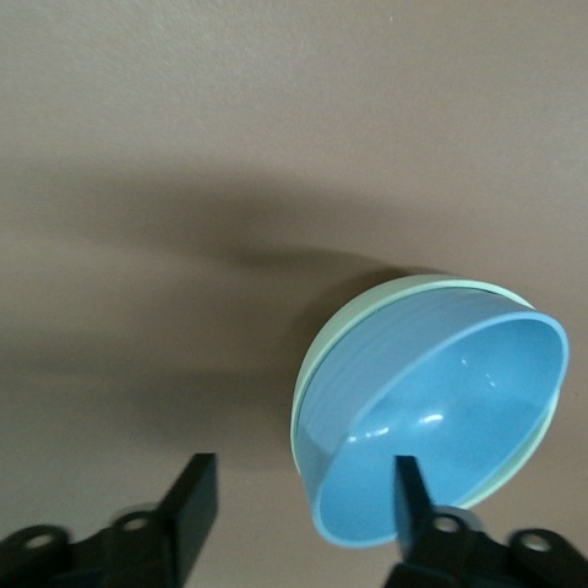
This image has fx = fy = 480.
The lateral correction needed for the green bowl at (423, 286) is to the right.
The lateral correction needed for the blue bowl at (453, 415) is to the right.
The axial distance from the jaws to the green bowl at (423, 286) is 0.06 meters.
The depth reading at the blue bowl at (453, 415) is 0.26 meters.
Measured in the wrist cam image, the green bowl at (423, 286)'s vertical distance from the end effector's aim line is 0.06 meters up.
